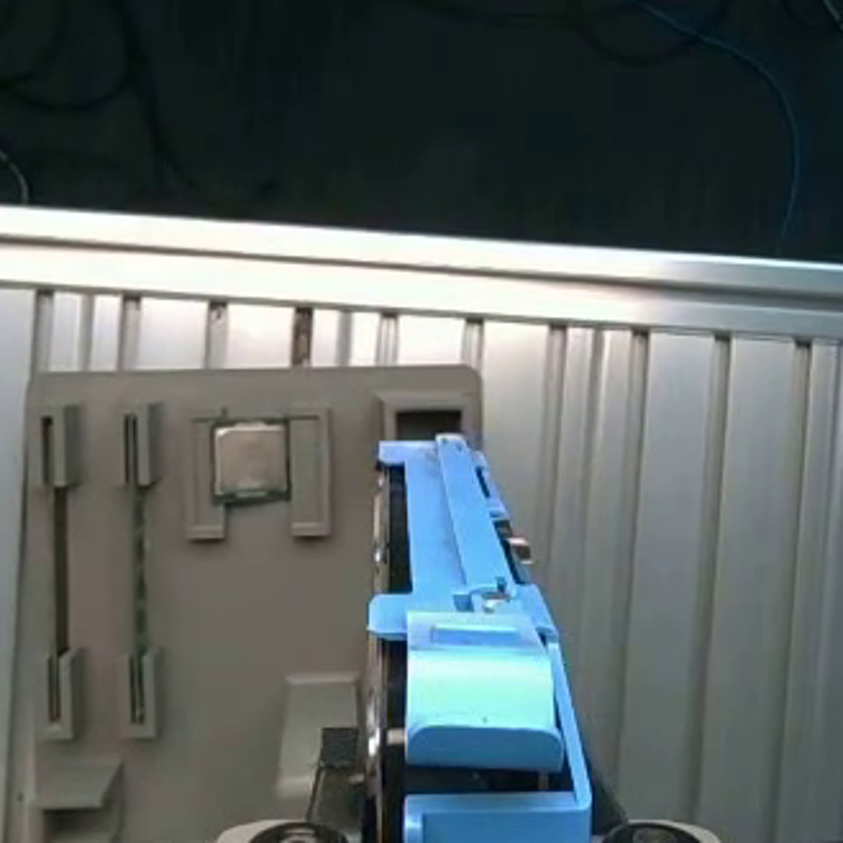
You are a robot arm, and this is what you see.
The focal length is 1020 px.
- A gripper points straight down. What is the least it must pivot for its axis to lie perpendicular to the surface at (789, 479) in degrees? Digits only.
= 0
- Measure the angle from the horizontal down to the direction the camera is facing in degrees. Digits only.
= 85
